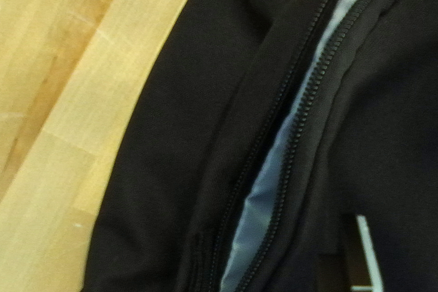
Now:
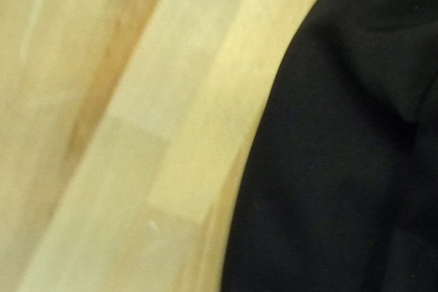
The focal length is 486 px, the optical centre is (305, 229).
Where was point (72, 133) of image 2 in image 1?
[12, 147]
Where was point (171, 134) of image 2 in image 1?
[97, 150]
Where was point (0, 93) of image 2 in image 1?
out of view
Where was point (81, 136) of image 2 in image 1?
[19, 150]
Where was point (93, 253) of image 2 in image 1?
[26, 248]
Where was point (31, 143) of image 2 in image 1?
out of view
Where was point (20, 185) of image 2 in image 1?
out of view
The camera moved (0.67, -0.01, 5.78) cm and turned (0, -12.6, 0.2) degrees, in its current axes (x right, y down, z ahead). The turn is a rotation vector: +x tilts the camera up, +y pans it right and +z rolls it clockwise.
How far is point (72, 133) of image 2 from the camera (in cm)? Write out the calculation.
In image 1: (12, 147)
Lens distortion: small
Corrected for the turn = (12, 147) rotated by (0, 12.6, -0.2) degrees = (142, 156)
Shift in x = 142 - 72 = 70 px
Pixels from centre = 142 - 305 = -163 px
Depth = (focal length * move right - pixels from centre * move ahead) / shift = (486 * 0.67 - (-163) * 5.78) / 70 = (325.62 - (-942.14)) / 70 = 1267.76 / 70 = 18.1 cm
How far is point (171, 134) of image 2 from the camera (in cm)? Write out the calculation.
In image 1: (97, 150)
Lens distortion: small
Corrected for the turn = (97, 150) rotated by (0, 12.6, -0.2) degrees = (214, 156)
Shift in x = 214 - 171 = 43 px
Pixels from centre = 214 - 305 = -91 px
Depth = (focal length * move right - pixels from centre * move ahead) / shift = (486 * 0.67 - (-91) * 5.78) / 43 = (325.62 - (-525.98)) / 43 = 851.6 / 43 = 19.8 cm
